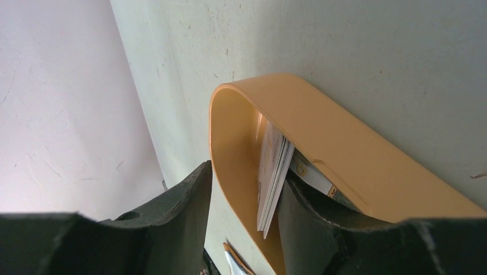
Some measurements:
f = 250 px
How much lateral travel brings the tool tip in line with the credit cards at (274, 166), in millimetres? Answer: right by 17
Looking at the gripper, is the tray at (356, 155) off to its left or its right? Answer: right
